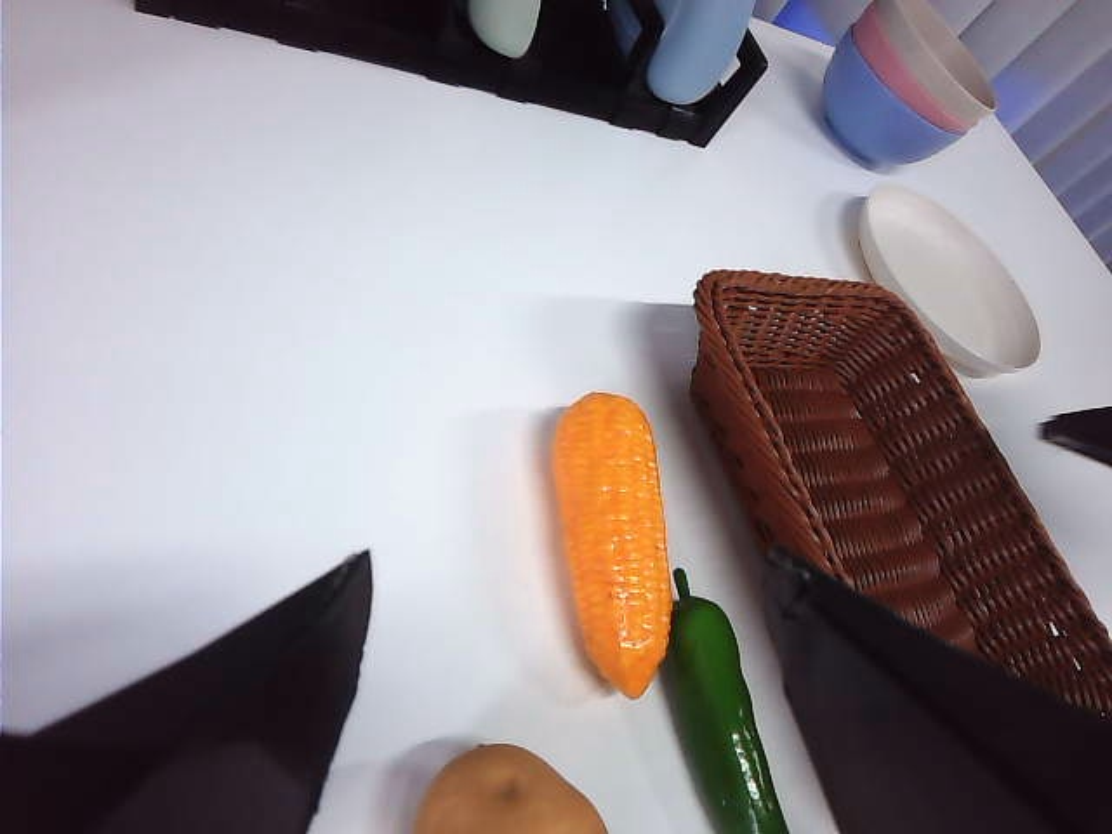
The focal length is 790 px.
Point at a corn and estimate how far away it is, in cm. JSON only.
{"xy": [614, 537], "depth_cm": 32.0}
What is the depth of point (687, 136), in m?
0.591
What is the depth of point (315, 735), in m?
0.107
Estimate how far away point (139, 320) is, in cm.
31.8
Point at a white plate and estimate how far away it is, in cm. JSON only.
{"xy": [947, 278], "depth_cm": 68.8}
